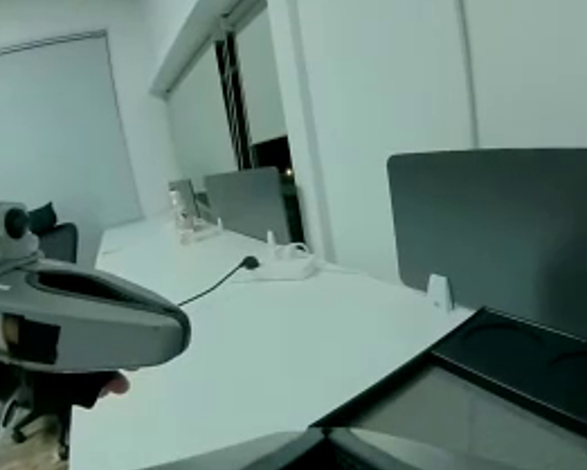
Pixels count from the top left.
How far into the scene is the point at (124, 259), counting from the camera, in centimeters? Estimated at 139.2 centimeters.
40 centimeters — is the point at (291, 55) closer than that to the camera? nope
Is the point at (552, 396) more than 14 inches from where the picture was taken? nope
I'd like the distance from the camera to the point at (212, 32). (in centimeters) 168.3 centimeters, roughly.
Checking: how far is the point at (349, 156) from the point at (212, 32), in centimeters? Estimated: 136.6 centimeters.
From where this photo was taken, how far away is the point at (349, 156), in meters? Looks like 0.814 meters.
